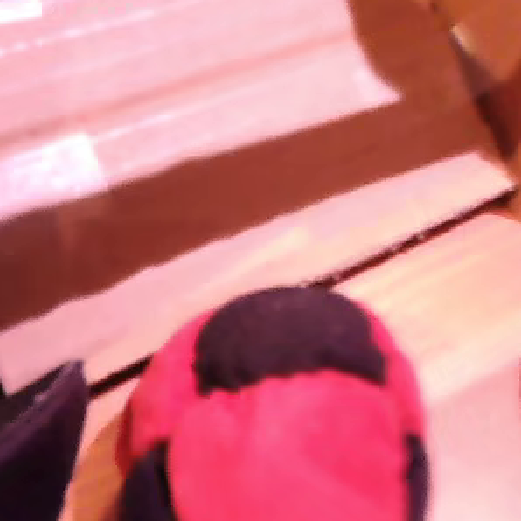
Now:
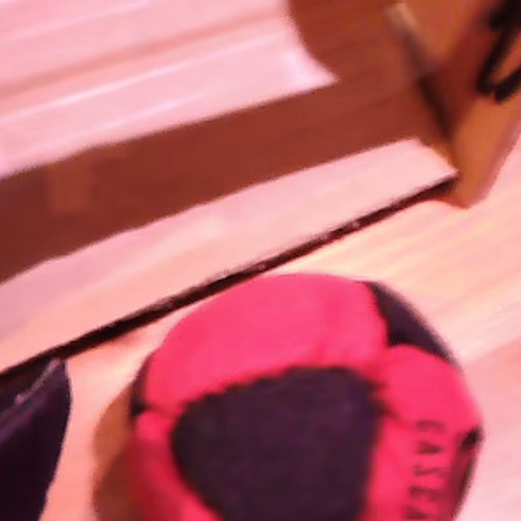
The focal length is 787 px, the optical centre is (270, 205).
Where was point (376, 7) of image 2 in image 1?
[436, 30]
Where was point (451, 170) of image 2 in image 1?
[510, 183]
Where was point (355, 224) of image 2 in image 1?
[422, 236]
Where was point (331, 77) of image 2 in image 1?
[396, 96]
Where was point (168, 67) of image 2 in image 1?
[248, 87]
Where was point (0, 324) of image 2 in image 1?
[104, 330]
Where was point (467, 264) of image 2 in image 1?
out of view
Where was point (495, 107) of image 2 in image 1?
out of view
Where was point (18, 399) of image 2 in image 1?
on the gripper
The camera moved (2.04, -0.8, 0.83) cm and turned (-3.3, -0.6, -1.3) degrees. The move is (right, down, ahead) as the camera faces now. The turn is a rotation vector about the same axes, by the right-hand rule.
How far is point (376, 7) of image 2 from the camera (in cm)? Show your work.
Same point in image 1: (436, 30)
Lens distortion: small
With the camera's turn undone = (436, 30) rotated by (3.3, 0.6, 1.3) degrees = (452, -15)
Disparity in x = 452 - 376 = 76 px
Pixels from centre = 452 - 270 = 182 px
Depth = (focal length × move right - pixels from centre × move ahead) / disparity = (787 × 2.04 - 182 × 0.83) / 76 = (1605.48 - 151.06) / 76 = 1454.42 / 76 = 19.1 cm
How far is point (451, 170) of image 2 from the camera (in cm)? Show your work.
Same point in image 1: (510, 183)
Lens distortion: small
With the camera's turn undone = (510, 183) rotated by (3.3, 0.6, 1.3) degrees = (521, 143)
Disparity in x = 521 - 451 = 70 px
Pixels from centre = 521 - 270 = 251 px
Depth = (focal length × move right - pixels from centre × move ahead) / disparity = (787 × 2.04 - 251 × 0.83) / 70 = (1605.48 - 208.33) / 70 = 1397.15 / 70 = 20.0 cm
